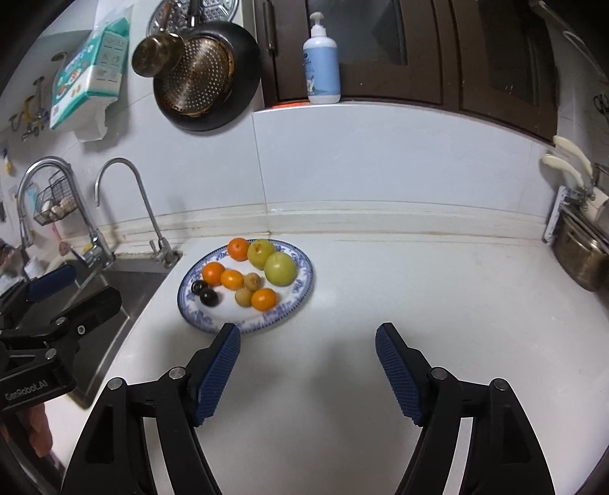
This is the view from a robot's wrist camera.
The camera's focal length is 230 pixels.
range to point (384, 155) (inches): 14.2
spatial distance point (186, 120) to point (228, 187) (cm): 16.2
